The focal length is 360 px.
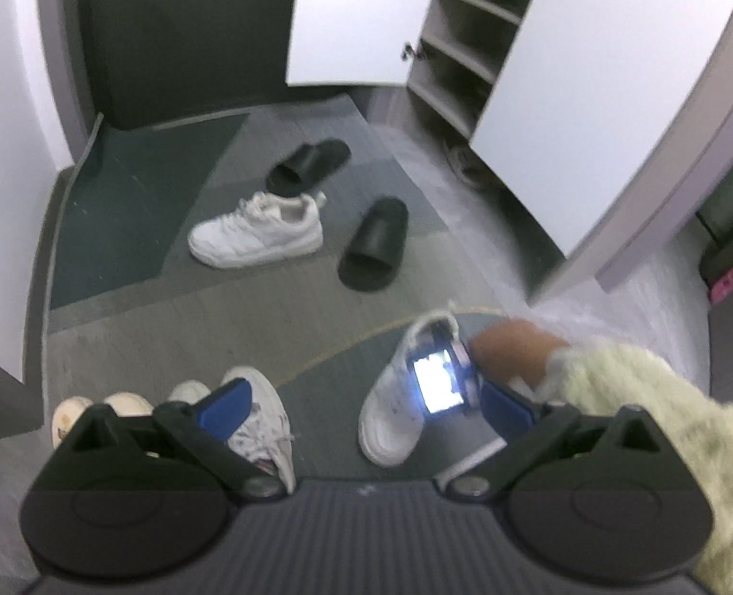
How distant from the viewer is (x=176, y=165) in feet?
2.758

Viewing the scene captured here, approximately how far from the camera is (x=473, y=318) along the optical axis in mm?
754

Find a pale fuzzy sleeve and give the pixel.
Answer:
(660, 412)

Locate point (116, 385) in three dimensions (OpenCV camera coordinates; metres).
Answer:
(-0.451, 0.158, 0.513)

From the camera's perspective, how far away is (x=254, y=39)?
2.782 feet

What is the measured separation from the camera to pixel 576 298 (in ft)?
2.853

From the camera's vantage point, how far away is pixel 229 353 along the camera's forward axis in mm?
603

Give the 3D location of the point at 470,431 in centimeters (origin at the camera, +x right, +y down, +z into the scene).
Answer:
(19.4, 25.1, 61.3)

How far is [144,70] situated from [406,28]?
805 millimetres

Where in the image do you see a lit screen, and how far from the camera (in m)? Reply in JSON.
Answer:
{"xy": [437, 381], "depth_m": 0.392}

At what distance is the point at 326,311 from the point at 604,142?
63.5 centimetres

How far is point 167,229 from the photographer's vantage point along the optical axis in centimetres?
71.8

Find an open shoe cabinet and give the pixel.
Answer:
(449, 58)

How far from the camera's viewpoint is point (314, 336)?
657 mm

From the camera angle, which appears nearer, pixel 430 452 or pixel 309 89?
pixel 430 452

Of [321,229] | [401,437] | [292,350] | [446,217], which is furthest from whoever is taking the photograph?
[446,217]

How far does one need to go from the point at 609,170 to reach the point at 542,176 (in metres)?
0.170

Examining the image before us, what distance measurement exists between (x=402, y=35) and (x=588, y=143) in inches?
25.98

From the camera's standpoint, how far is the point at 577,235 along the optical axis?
2.091ft

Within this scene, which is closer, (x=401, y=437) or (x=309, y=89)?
(x=401, y=437)
